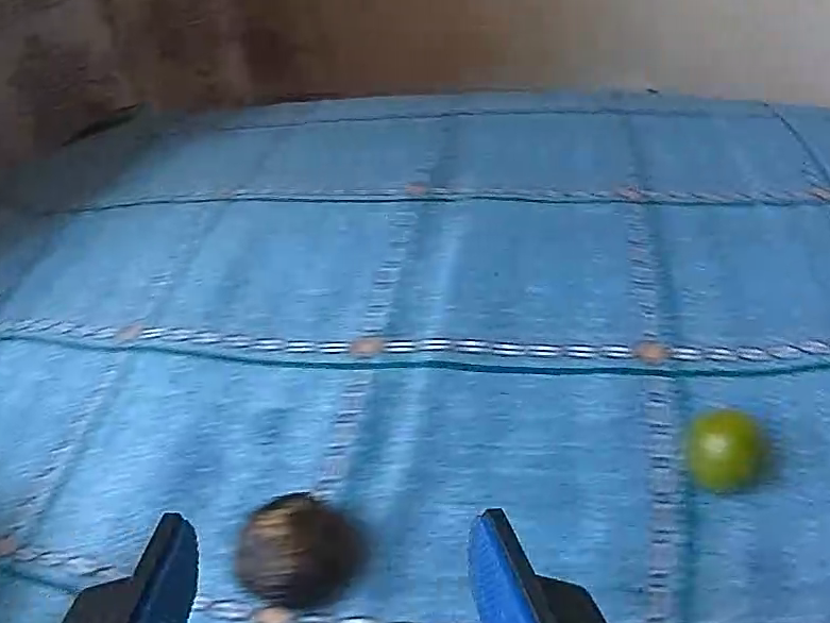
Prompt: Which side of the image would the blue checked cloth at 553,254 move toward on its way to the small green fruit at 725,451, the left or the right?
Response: right

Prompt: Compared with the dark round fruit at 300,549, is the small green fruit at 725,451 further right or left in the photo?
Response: right

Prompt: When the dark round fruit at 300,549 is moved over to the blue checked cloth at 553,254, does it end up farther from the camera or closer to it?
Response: farther

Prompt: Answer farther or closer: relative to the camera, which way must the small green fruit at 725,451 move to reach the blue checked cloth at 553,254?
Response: farther

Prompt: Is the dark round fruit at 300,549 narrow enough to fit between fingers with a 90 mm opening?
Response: yes

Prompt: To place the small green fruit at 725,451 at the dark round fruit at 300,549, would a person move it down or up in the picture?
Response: down

